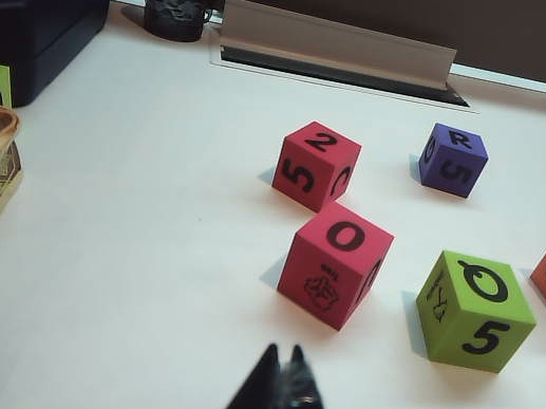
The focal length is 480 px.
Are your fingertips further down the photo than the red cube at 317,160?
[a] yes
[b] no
a

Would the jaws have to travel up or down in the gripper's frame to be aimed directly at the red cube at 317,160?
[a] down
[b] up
a

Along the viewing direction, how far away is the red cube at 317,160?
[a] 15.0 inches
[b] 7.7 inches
a

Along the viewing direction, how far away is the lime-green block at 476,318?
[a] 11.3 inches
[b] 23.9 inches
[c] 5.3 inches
a

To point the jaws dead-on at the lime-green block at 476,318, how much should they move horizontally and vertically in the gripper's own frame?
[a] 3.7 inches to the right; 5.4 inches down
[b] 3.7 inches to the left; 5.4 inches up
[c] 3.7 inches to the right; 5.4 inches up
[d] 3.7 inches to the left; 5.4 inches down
a

